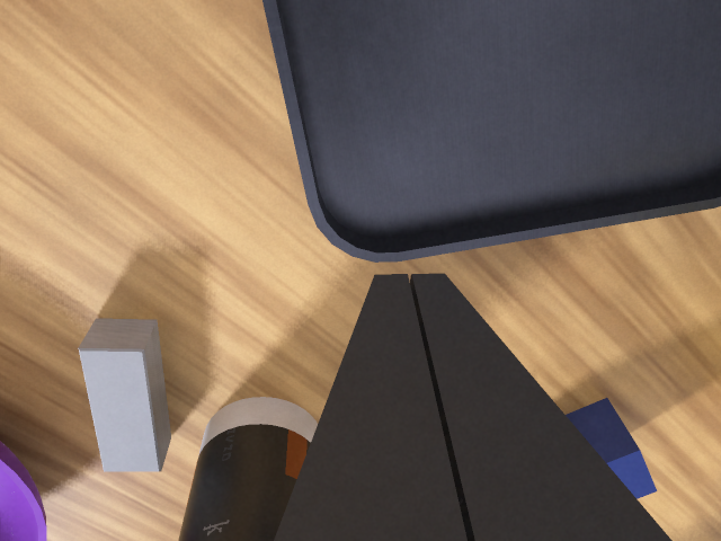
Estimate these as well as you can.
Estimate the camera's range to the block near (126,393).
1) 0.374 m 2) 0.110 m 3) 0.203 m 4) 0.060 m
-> 3
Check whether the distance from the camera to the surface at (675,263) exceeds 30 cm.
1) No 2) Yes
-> 1
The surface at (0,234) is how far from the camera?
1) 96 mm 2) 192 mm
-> 2
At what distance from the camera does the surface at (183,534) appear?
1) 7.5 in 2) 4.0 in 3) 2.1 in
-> 1
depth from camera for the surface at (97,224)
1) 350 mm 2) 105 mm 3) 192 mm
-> 3
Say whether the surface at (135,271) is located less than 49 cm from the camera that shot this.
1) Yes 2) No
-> 1
